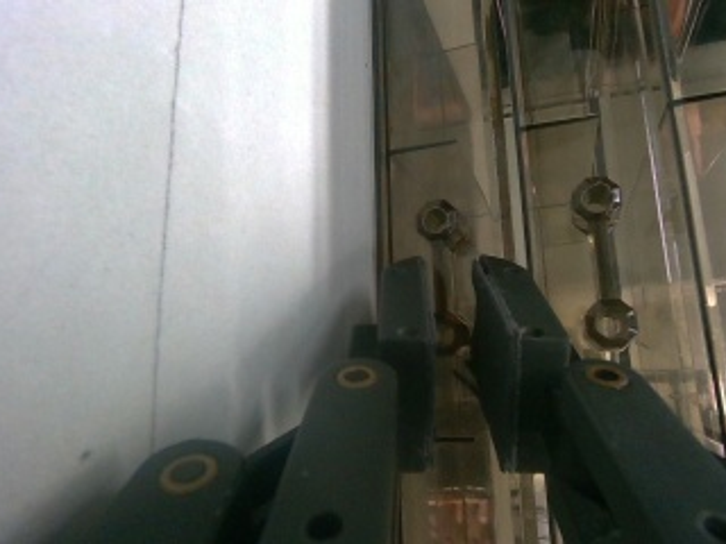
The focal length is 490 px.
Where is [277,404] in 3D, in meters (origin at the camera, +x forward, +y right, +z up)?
(0.080, -0.013, -0.021)

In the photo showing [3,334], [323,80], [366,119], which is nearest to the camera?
[3,334]

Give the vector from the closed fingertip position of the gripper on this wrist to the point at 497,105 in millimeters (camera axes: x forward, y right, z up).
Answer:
(6, 14, 47)

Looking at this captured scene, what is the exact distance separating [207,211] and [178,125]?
0.038ft

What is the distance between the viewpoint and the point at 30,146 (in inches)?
1.90

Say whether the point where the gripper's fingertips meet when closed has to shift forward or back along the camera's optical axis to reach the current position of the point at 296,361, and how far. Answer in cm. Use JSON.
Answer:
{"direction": "back", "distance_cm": 2.5}

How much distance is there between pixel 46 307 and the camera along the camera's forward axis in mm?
48

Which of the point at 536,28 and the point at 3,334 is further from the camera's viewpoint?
the point at 536,28

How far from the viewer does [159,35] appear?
0.064 meters

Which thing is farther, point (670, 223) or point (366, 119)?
point (366, 119)

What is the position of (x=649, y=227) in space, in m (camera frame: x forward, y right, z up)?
(0.098, 0.060, 0.009)

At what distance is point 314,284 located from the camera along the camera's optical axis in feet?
0.308

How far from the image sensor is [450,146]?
120 mm

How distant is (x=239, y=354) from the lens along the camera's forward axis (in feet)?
0.239

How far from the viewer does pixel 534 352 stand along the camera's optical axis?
67 mm

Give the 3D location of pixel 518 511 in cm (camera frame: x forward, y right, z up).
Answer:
(9.0, 2.9, -4.5)

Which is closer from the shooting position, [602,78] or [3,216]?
[3,216]

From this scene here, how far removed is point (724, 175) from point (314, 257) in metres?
0.084

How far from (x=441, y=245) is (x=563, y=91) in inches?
1.84

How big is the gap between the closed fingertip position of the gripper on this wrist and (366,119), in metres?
0.051

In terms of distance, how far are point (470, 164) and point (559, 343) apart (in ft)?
0.203

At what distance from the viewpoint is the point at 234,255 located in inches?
2.90

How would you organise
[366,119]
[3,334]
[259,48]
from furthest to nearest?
[366,119] > [259,48] > [3,334]

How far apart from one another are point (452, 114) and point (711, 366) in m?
0.080

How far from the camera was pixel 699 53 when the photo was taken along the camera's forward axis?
10.0cm

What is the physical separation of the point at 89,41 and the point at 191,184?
0.062ft

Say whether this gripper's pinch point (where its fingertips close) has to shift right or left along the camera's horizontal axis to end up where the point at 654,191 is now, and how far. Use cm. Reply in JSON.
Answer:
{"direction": "right", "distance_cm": 4.2}
